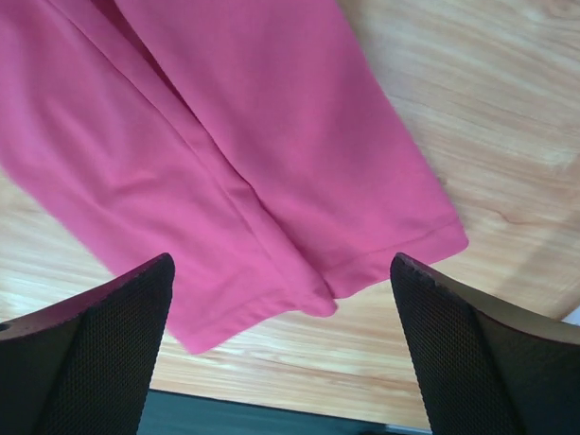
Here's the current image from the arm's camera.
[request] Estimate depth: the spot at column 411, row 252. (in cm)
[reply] Approx. 24.3 centimetres
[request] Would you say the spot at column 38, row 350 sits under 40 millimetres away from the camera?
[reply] No
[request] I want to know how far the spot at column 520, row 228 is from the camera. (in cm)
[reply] Approx. 23.4 centimetres
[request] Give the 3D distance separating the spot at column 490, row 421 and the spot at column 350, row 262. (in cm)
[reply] Approx. 16.6 centimetres
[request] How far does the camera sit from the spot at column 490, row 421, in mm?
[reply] Approx. 81 millimetres
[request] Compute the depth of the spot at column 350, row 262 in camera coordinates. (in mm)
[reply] Approx. 247 millimetres
